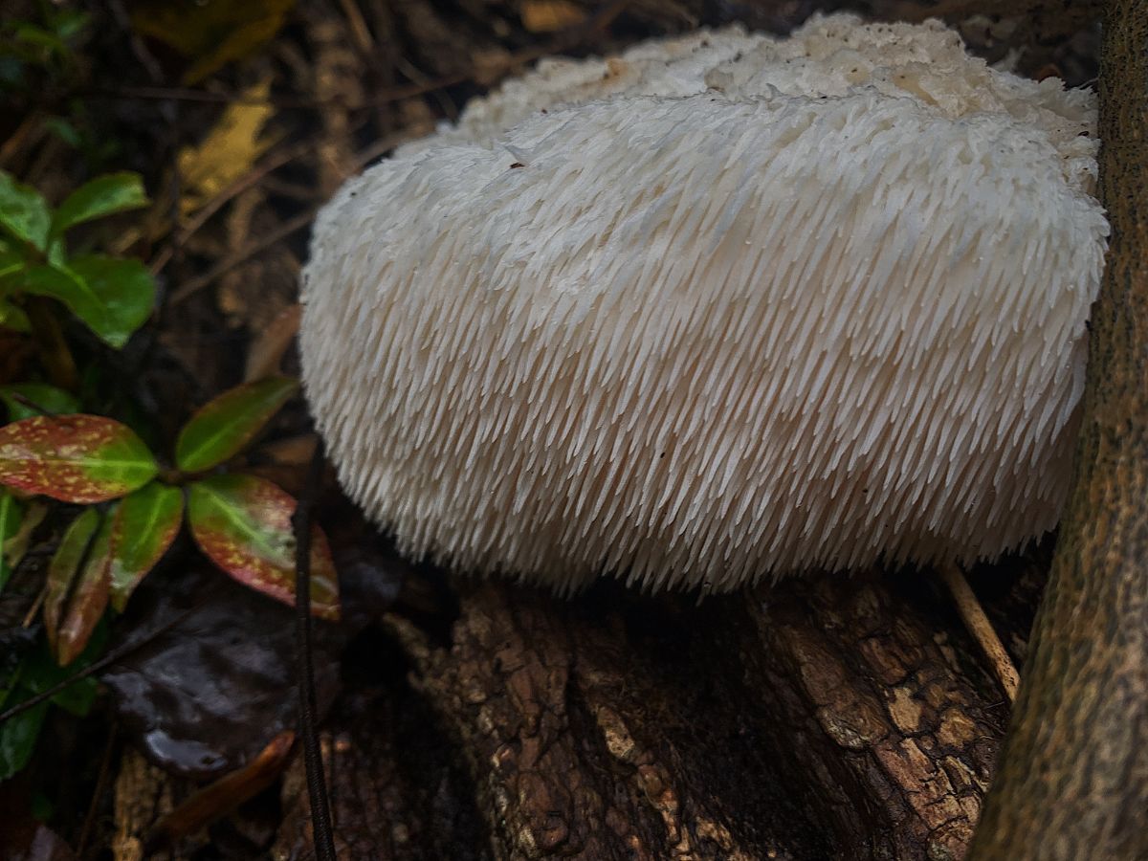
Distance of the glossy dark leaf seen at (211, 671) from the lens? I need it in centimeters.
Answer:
26.3
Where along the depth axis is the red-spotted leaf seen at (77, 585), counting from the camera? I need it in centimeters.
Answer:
25.4
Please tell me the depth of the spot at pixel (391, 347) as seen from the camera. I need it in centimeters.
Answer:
22.4
